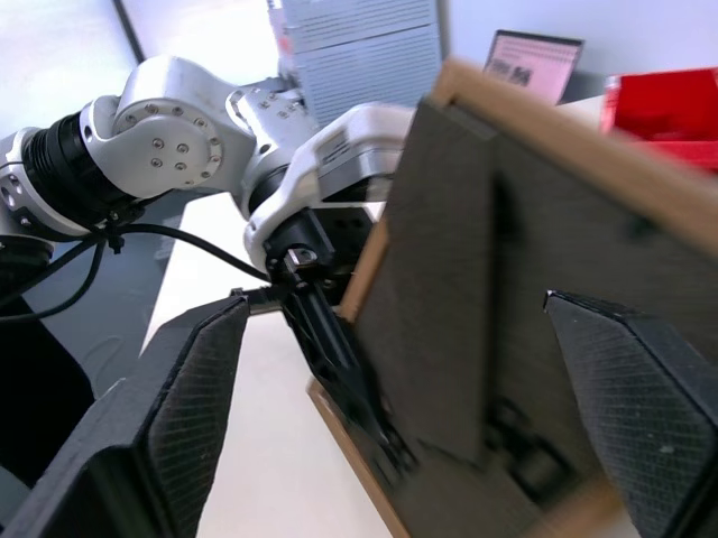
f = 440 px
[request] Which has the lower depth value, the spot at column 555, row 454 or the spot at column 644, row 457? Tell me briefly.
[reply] Going with the spot at column 644, row 457.
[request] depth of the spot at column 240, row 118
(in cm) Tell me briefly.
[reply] The camera is 25.1 centimeters from the spot at column 240, row 118.
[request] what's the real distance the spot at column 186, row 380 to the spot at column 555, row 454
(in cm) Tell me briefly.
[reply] It's about 11.4 centimeters.
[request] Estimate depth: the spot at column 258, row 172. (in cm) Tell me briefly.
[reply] That's 24.3 centimeters.
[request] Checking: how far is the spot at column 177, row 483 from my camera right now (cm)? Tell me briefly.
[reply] The depth is 6.4 centimeters.
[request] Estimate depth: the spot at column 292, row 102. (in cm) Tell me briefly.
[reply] 27.1 centimeters, roughly.
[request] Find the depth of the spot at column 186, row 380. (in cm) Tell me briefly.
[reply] 6.8 centimeters, roughly.
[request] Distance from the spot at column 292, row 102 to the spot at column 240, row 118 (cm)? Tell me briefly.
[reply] Looks like 3.7 centimeters.
